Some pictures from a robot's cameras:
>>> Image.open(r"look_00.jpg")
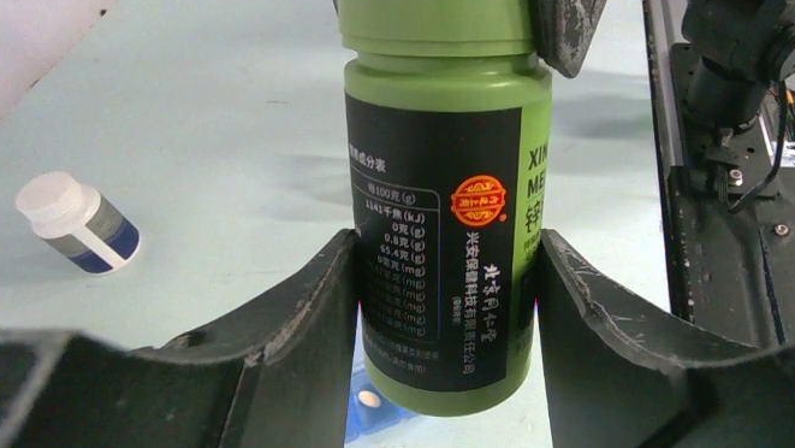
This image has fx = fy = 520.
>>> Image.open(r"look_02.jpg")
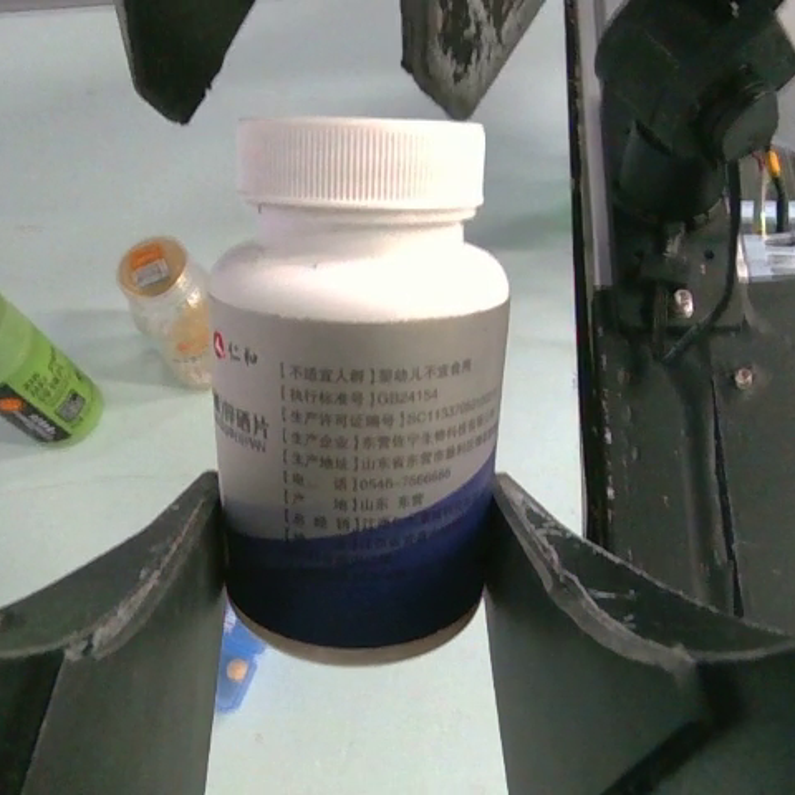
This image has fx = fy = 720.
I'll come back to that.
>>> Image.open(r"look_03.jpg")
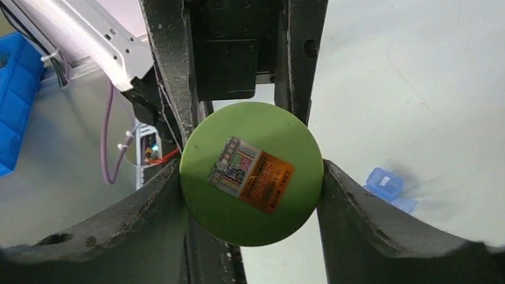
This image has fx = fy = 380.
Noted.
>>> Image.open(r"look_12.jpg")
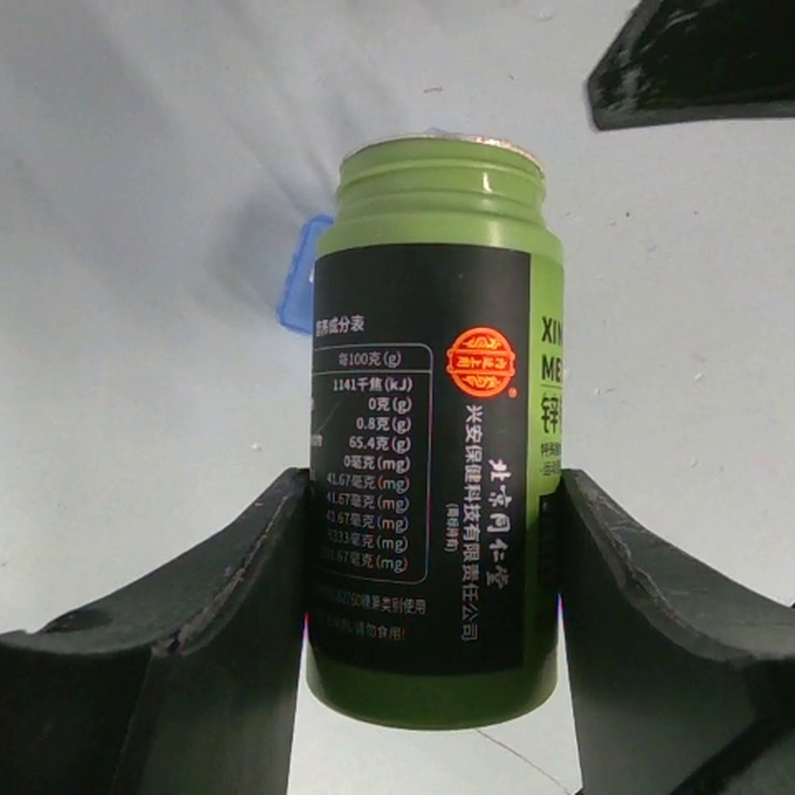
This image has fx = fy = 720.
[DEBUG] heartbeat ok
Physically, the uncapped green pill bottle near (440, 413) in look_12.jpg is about 0.101 m in length.
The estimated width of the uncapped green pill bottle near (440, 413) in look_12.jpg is 0.046 m.
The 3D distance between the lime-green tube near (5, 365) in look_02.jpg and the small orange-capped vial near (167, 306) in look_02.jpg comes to 0.086 m.
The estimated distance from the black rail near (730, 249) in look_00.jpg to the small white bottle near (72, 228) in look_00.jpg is 0.506 m.
